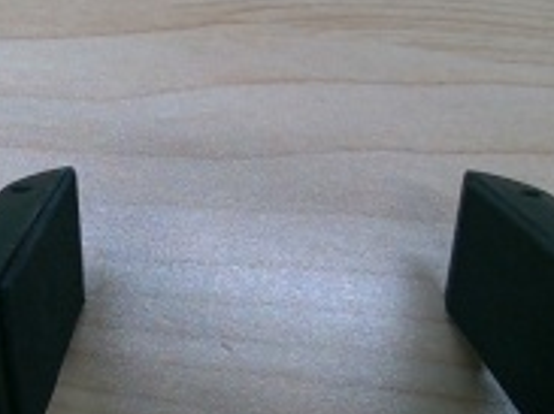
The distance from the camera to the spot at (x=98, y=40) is 0.130 m.
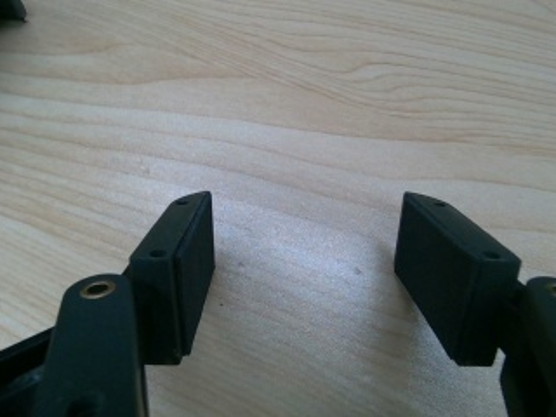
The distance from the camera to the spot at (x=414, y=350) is 0.097 m.
